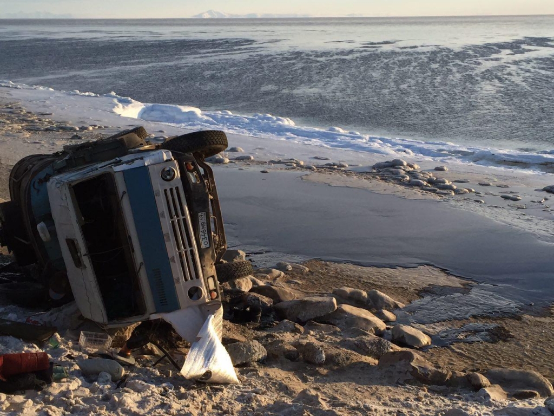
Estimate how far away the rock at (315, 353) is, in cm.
510.5
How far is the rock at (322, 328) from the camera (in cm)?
585.2
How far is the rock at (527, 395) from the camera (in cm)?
479.7
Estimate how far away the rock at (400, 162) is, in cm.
1292.2
